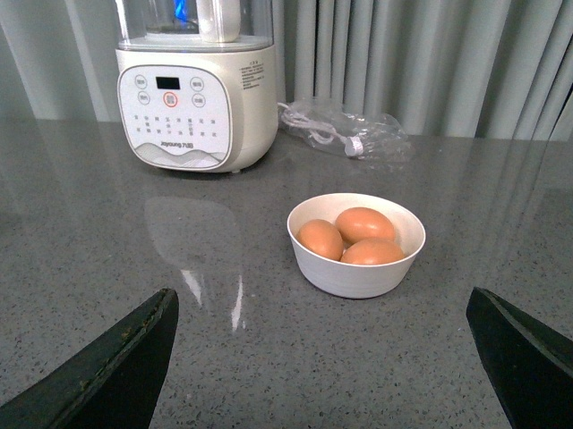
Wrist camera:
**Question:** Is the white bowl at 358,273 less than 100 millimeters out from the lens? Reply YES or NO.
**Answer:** NO

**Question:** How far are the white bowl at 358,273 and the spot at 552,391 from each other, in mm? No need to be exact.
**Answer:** approx. 198 millimeters

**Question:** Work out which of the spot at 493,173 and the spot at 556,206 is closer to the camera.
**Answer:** the spot at 556,206

